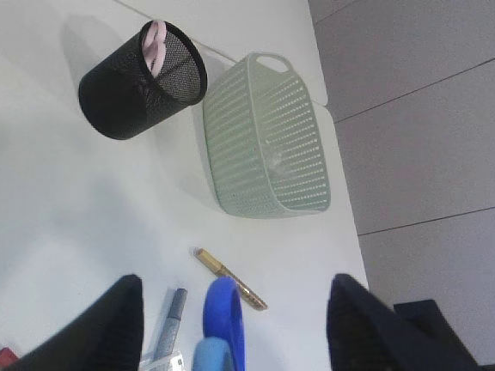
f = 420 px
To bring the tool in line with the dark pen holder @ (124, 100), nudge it left.
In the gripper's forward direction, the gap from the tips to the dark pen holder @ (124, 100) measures 29.5cm.
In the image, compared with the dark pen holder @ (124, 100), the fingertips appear lower.
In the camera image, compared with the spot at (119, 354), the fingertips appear higher.
